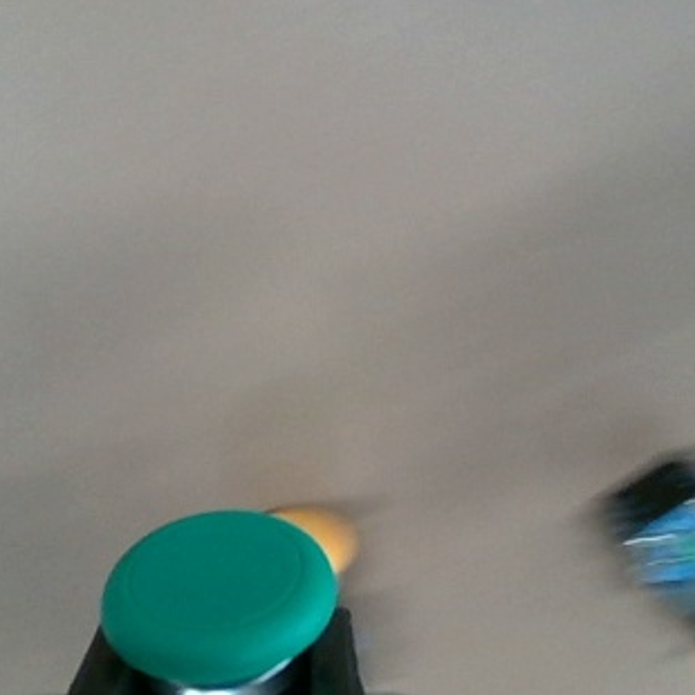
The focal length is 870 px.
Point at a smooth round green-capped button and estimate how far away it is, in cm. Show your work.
Pixel: (218, 595)
Opposite edges: (104, 599), (335, 599)
Apparent size = 335 - 104 = 231 px
True size ≈ 3.6 cm
Depth = focal length * true size / apparent size = 870 * 3.6 / 231 = 13.6 cm
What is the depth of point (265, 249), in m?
0.263
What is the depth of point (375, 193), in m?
0.259
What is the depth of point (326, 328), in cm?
27.2
